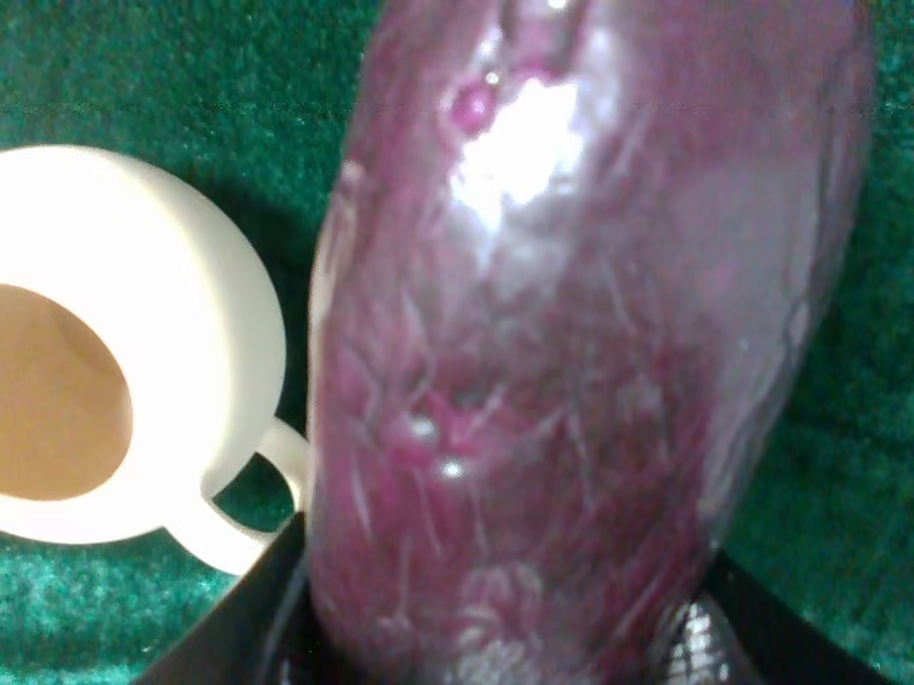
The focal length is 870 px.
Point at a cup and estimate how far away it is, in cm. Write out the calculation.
Position in the image: (144, 331)
Opposite edges: (156, 169), (156, 528)
Size in pixels = 528 - 169 = 359 px
Physical size ~ 7.4 cm
Depth = focal length * physical size / size in pixels = 870 * 7.4 / 359 = 17.9 cm
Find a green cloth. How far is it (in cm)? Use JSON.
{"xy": [226, 93], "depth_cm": 20.3}
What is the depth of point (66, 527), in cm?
18.2
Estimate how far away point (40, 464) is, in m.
0.184
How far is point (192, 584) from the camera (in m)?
0.247
